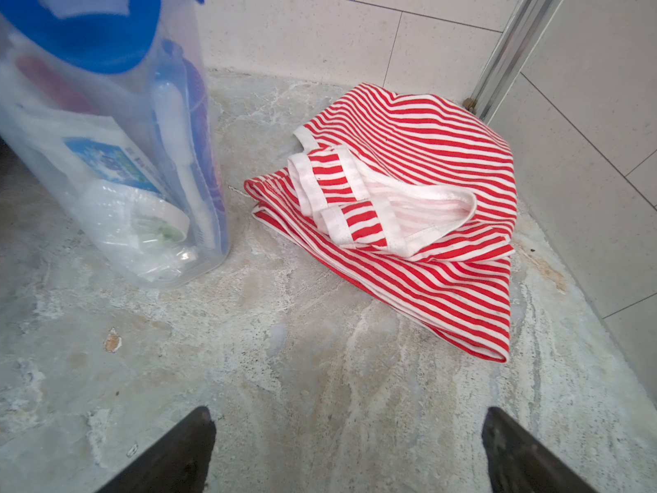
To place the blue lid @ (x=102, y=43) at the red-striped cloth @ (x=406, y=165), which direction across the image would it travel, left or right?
right

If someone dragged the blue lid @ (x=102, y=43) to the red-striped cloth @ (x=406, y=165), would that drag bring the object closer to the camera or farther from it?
farther

